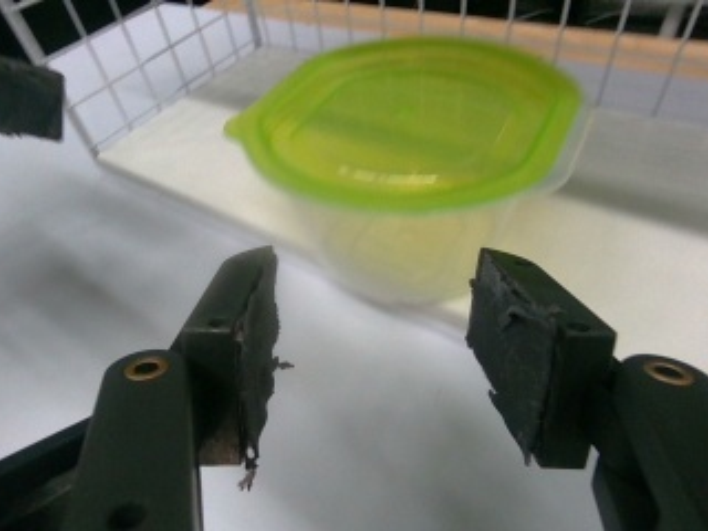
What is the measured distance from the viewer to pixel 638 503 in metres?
0.066

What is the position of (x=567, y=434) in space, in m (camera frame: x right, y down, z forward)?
(0.034, 0.027, 0.078)

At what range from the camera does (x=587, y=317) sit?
7.6 centimetres

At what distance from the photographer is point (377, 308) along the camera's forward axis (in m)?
0.200

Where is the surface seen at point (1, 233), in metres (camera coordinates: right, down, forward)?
(-0.200, -0.018, 0.259)

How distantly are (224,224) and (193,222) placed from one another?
23 mm

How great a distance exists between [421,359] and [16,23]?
0.246m

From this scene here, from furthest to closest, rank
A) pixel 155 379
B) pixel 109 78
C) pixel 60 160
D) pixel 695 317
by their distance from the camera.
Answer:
pixel 109 78 → pixel 60 160 → pixel 695 317 → pixel 155 379

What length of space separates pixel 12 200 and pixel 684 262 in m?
0.347

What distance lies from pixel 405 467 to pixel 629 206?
141 mm

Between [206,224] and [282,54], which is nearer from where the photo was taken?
[206,224]

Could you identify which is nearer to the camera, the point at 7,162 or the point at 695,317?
the point at 695,317

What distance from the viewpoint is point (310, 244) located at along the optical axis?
211 mm

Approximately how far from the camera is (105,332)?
20.4cm

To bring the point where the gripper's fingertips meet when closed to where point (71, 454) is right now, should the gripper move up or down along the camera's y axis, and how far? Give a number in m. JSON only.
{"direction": "down", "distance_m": 0.020}

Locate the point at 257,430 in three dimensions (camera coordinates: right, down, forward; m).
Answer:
(-0.017, 0.029, 0.084)

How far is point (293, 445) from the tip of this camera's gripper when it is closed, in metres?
0.079

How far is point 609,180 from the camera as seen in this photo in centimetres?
21.8

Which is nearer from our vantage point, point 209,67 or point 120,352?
point 120,352

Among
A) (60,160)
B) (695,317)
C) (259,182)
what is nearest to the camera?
(695,317)

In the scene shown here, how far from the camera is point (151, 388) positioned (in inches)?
2.51

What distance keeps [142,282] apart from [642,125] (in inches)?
9.98

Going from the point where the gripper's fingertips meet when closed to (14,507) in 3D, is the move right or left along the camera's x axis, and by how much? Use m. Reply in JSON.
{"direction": "left", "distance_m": 0.045}

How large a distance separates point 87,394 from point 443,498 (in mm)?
139

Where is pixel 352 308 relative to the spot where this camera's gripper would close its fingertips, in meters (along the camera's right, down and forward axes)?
(-0.003, 0.012, 0.089)

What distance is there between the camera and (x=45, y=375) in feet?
0.631

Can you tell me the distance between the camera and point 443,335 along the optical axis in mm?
188
